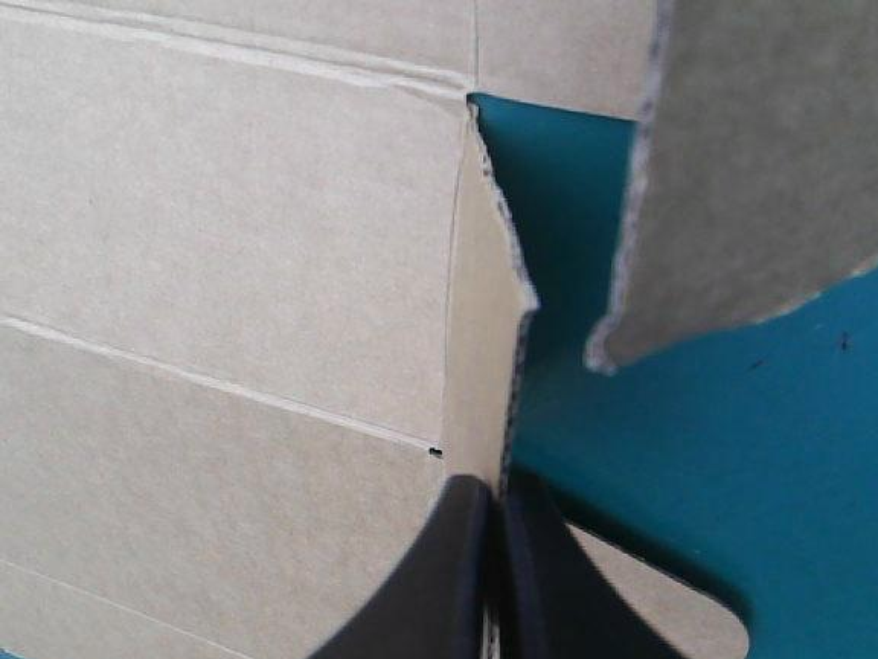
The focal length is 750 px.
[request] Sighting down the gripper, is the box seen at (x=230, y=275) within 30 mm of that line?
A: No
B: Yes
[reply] A: No
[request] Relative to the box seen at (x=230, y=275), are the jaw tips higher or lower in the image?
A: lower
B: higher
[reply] A: lower
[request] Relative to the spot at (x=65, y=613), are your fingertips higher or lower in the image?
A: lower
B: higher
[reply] B: higher
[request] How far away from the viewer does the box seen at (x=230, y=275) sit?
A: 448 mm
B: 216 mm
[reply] B: 216 mm
